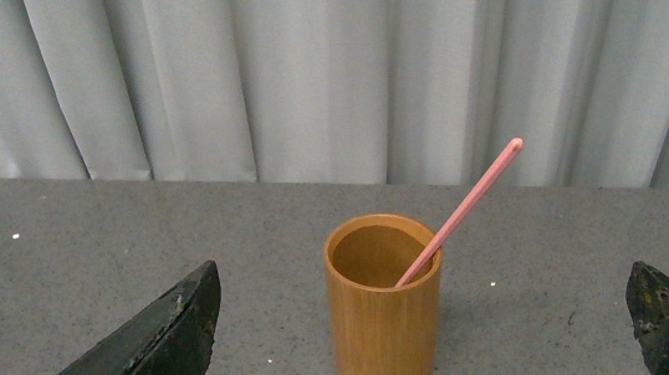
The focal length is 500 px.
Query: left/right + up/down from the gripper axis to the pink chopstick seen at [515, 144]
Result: It's 7.7 cm to the right and 7.0 cm down in the gripper's frame.
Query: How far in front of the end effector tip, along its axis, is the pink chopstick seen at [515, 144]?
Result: It's 19.0 cm.
